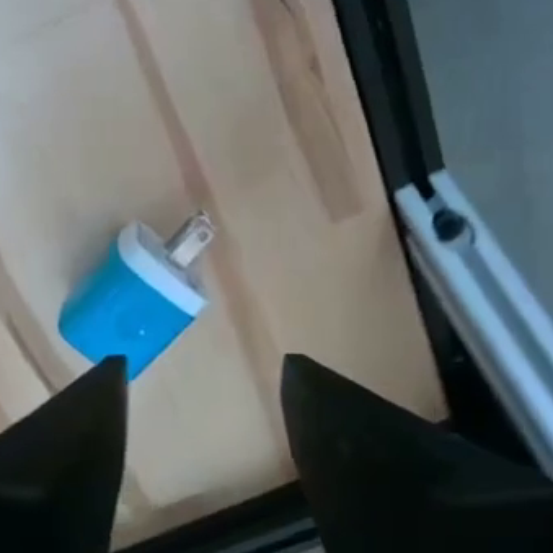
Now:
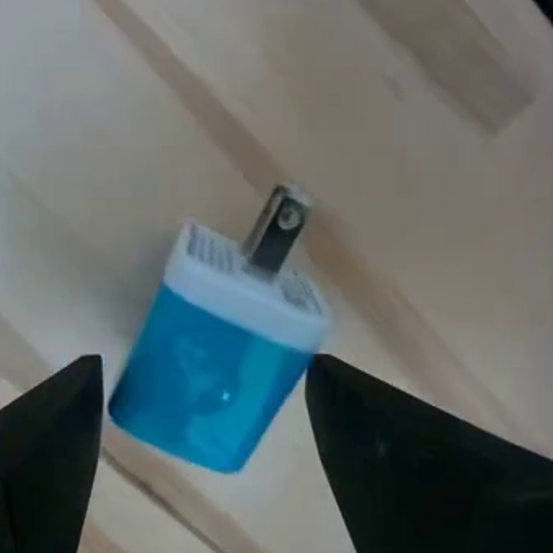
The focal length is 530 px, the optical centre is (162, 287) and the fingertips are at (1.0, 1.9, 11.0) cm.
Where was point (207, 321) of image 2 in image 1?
[140, 284]
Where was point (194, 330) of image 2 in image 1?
[130, 288]
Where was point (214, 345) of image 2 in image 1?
[141, 300]
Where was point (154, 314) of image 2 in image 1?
[103, 269]
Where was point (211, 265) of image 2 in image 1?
[148, 250]
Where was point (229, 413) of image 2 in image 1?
[139, 342]
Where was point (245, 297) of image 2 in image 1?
[166, 276]
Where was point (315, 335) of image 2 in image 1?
[200, 307]
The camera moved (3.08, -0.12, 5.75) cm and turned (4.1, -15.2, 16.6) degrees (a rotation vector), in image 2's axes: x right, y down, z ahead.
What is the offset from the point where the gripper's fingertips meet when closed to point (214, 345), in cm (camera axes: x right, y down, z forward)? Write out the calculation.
In image 1: (141, 300)
Lens distortion: small
Corrected for the turn = (141, 300) rotated by (-4.1, 15.2, -16.6) degrees = (292, 323)
Parallax in x = 292 − 214 = 78 px
Pixels from centre = 292 − 162 = 130 px
Depth = (focal length × move right − pixels from centre × move ahead) ÷ parallax = (530 × 3.08 − 130 × 5.75) ÷ 78 = (1632.4 − 747.5) ÷ 78 = 884.9 ÷ 78 = 11.3 cm
Right of the camera = (x − centre x) × depth ÷ focal length = (214 − 162) × 11.3 ÷ 530 = 1.1 cm
Down from the camera = (y − centre y) × depth ÷ focal length = (345 − 287) × 11.3 ÷ 530 = 1.2 cm
From the fingertips = (right, down, depth) − fingertips = (1.1, 1.2, 11.3) − (1.0, 1.9, 11.0) = (0.1, -0.7, 0.3) cm
Between the fingers? maybe
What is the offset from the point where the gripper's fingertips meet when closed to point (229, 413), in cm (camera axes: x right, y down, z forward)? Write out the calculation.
In image 1: (139, 342)
Lens distortion: small
Corrected for the turn = (139, 342) rotated by (-4.1, 15.2, -16.6) degrees = (303, 366)
Parallax in x = 303 − 229 = 74 px
Pixels from centre = 303 − 162 = 141 px
Depth = (focal length × move right − pixels from centre × move ahead) ÷ parallax = (530 × 3.08 − 141 × 5.75) ÷ 74 = (1632.4 − 810.75) ÷ 74 = 821.65 ÷ 74 = 11.1 cm
Right of the camera = (x − centre x) × depth ÷ focal length = (229 − 162) × 11.1 ÷ 530 = 1.4 cm
Down from the camera = (y − centre y) × depth ÷ focal length = (413 − 287) × 11.1 ÷ 530 = 2.6 cm
From the fingertips = (right, down, depth) − fingertips = (1.4, 2.6, 11.1) − (1.0, 1.9, 11.0) = (0.4, 0.7, 0.1) cm
Between the fingers? yes
